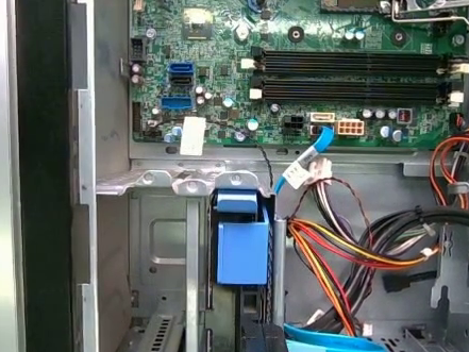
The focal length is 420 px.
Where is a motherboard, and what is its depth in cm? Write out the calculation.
Pixel: (266, 33)
Opposite edges: (131, 35), (466, 35)
Apparent span = 466 - 131 = 335 px
Physical span ~ 24.3 cm
Depth = focal length * physical span / apparent span = 420 * 24.3 / 335 = 30.5 cm
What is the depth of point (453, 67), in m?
0.290
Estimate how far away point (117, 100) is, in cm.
28.2
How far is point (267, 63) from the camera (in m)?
0.299
